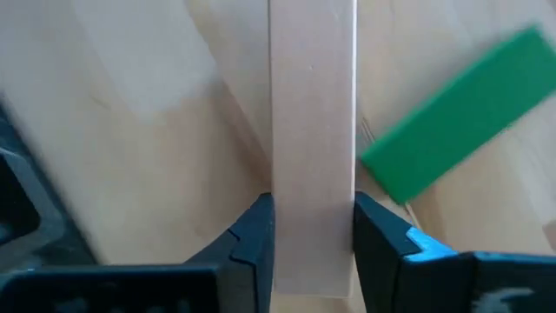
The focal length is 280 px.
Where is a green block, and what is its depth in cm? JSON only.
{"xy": [500, 87], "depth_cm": 10.1}
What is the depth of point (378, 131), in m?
0.117
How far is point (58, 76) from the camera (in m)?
0.124
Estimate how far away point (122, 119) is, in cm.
12.4
